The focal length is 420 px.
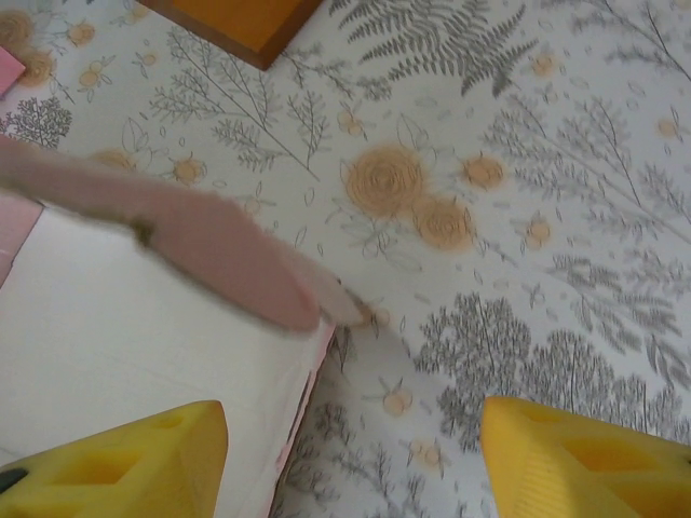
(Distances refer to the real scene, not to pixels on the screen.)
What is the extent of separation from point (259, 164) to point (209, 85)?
6.8 centimetres

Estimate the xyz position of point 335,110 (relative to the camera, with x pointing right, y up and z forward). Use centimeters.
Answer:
(-0.8, 9.1, 25.8)

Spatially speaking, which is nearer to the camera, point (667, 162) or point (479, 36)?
point (667, 162)

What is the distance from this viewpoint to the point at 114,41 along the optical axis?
0.286m

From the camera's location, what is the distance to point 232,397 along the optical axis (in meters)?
0.220

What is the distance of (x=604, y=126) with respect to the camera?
24.1 cm

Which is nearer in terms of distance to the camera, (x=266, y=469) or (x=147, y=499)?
(x=147, y=499)

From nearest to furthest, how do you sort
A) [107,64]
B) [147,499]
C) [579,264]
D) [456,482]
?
[147,499] → [456,482] → [579,264] → [107,64]

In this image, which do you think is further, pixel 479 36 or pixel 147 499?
pixel 479 36

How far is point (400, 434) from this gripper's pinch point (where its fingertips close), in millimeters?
129

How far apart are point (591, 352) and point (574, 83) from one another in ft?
0.517

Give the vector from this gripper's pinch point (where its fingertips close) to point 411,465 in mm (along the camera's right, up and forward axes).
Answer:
(30, -66, 112)

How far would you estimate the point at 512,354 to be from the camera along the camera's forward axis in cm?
21.4

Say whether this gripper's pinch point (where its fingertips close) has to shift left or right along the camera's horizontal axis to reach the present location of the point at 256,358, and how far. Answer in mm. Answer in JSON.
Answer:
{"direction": "left", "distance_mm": 50}

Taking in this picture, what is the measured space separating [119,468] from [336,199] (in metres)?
0.188

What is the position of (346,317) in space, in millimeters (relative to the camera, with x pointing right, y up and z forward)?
(-1, -30, 216)

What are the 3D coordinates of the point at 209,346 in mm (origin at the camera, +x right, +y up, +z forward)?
(-75, -48, 227)

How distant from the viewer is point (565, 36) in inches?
10.17

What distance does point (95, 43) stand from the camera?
287 mm

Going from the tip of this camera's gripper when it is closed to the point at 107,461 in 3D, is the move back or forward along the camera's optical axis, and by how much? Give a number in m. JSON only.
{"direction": "back", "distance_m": 0.022}

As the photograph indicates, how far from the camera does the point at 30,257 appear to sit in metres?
0.250

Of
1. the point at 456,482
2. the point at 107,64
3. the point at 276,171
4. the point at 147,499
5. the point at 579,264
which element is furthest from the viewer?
the point at 107,64

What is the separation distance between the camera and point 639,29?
0.255 m

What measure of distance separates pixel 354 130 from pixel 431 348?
5.29 inches

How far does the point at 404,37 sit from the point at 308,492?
270 millimetres

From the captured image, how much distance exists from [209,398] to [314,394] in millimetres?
56

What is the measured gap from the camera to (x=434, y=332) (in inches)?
8.66
